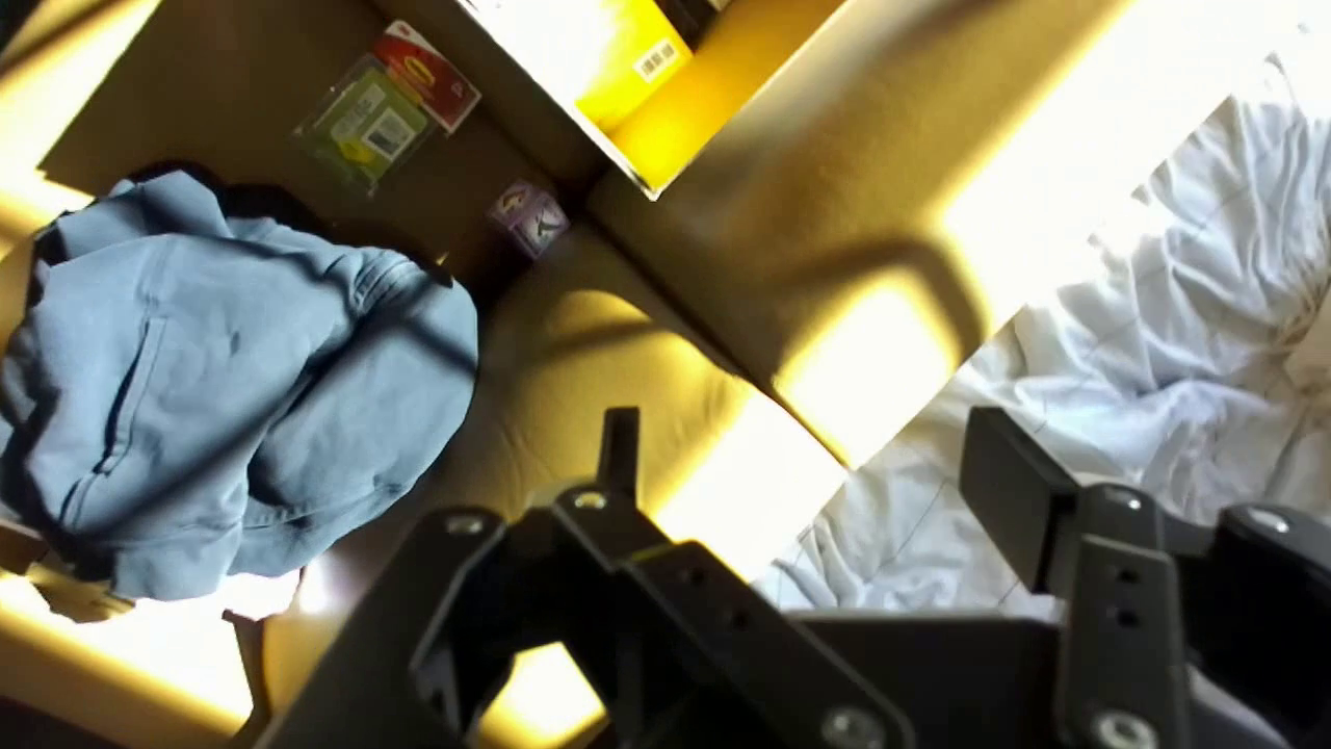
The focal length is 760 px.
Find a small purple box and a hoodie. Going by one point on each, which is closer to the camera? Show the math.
Small purple box: pixel (527, 216), depth ≈ 89.9 cm
Hoodie: pixel (230, 385), depth ≈ 68.5 cm
Compare the depths: 68.5 < 89.9
Closer: hoodie
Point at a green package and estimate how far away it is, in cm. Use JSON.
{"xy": [369, 129], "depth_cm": 81.5}
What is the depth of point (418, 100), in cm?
83.3
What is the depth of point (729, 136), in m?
0.728
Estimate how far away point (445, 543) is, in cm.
11.1
